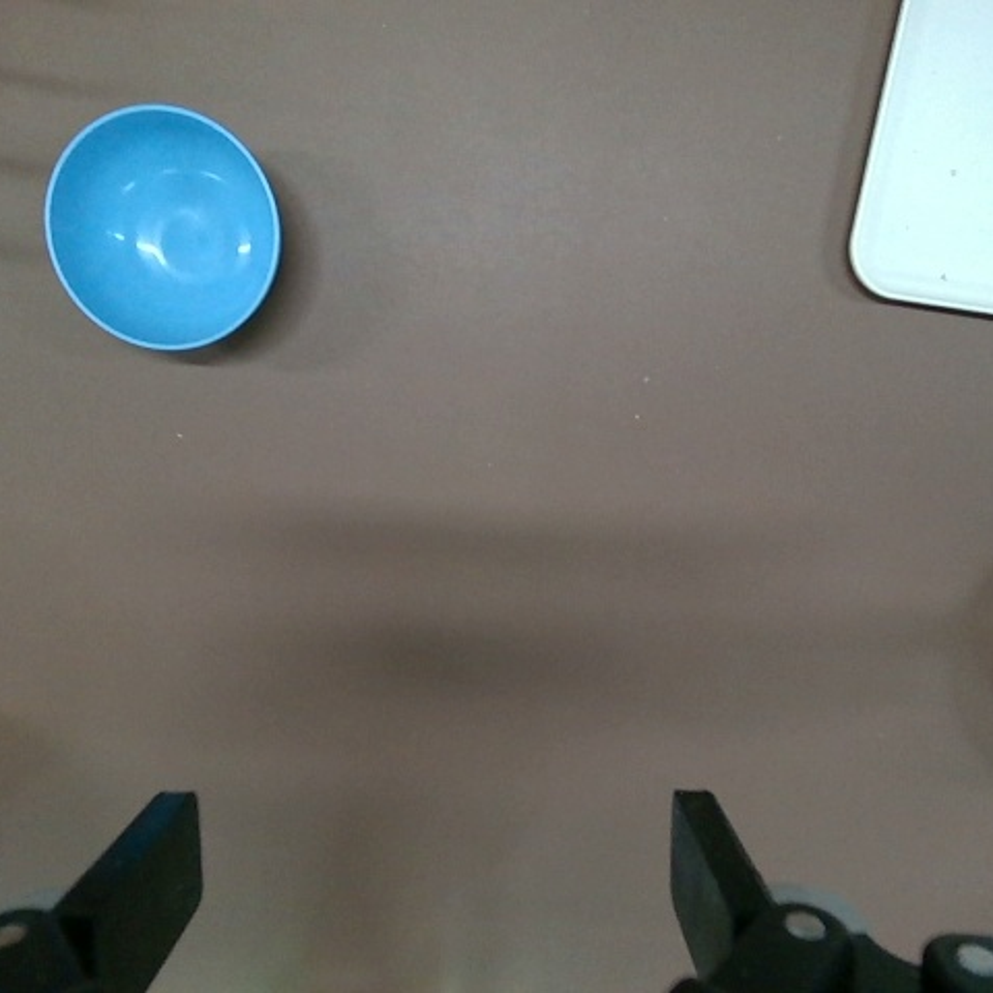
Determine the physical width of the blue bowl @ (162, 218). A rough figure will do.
Around 13 cm, I'd say.

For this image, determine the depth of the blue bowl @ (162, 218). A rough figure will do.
49 cm.

